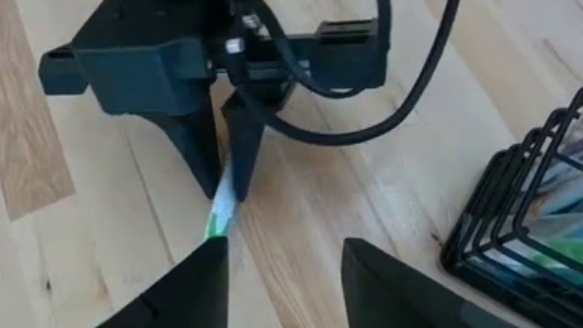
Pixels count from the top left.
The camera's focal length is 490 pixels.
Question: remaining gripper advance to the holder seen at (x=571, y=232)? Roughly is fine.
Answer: 3 in

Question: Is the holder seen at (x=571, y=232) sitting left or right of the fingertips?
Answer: Right

